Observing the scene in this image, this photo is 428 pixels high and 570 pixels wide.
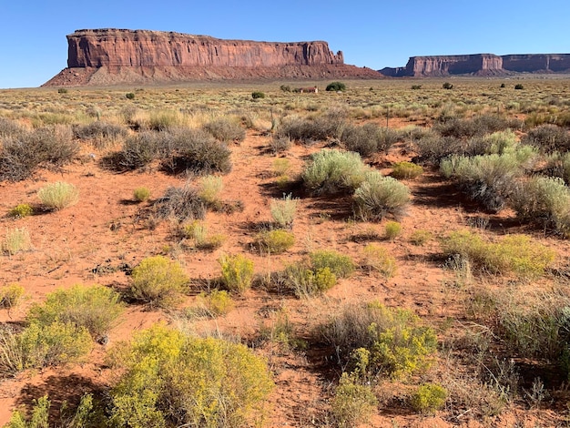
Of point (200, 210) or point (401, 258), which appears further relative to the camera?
point (200, 210)

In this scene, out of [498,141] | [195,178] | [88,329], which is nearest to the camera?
[88,329]

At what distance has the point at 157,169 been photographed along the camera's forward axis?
354 inches

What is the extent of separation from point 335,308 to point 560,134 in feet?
35.7

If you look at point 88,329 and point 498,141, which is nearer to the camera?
point 88,329

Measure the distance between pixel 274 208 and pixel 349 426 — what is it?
433 centimetres

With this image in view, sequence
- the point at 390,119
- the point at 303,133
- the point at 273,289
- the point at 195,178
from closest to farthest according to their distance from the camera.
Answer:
the point at 273,289, the point at 195,178, the point at 303,133, the point at 390,119

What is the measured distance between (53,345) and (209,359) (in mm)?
1462

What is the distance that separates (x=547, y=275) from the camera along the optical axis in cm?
455

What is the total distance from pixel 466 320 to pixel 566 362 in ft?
3.22

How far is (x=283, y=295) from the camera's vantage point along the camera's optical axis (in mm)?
4422

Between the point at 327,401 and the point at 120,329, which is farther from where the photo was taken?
the point at 120,329

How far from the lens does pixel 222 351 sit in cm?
280

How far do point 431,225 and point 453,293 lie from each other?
2.48m

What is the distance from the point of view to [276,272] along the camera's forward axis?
4926mm

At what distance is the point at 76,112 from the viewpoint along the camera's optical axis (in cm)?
1700

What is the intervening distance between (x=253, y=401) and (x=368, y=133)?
392 inches

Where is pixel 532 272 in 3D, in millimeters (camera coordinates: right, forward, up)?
(2940, 4434, -698)

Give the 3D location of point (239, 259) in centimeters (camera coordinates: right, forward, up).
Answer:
(-57, 470, -57)

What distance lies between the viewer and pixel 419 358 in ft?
10.1

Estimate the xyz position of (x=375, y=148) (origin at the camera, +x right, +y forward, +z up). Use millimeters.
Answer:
(2567, 10562, 1845)

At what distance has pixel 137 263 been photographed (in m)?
5.28

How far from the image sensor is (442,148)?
9.99 meters
